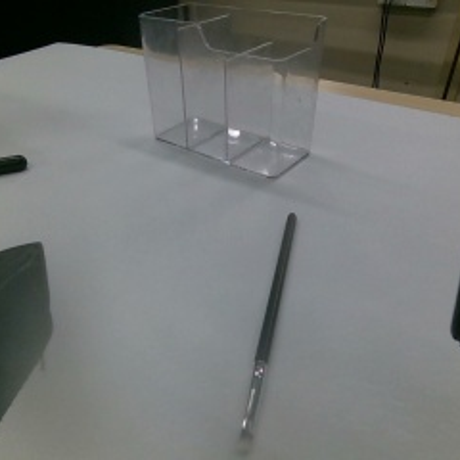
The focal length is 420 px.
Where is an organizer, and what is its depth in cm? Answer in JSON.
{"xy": [230, 56], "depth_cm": 27.0}
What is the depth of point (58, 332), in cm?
19.8
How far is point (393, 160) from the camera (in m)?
0.320
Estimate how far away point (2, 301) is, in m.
0.069
